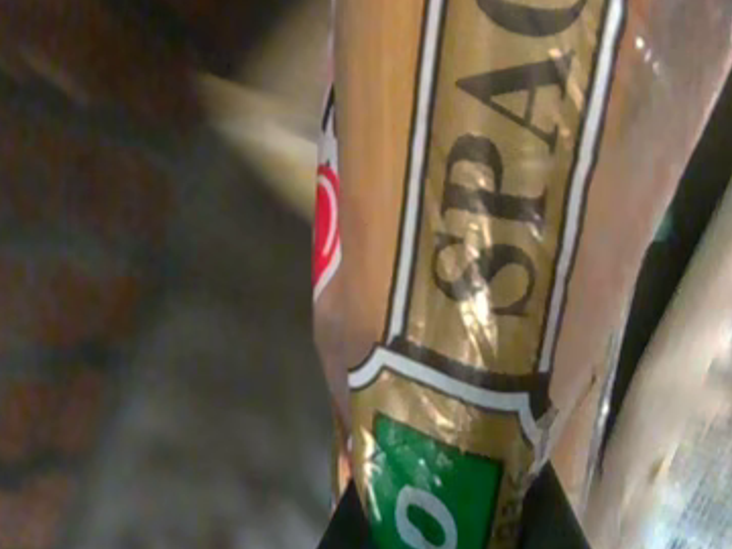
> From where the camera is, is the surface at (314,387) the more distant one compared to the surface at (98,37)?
Yes.
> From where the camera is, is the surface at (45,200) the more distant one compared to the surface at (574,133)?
Yes.
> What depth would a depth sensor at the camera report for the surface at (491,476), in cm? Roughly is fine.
The surface at (491,476) is at a depth of 6 centimetres.
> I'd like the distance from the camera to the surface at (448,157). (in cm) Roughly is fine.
The surface at (448,157) lies at roughly 6 centimetres from the camera.
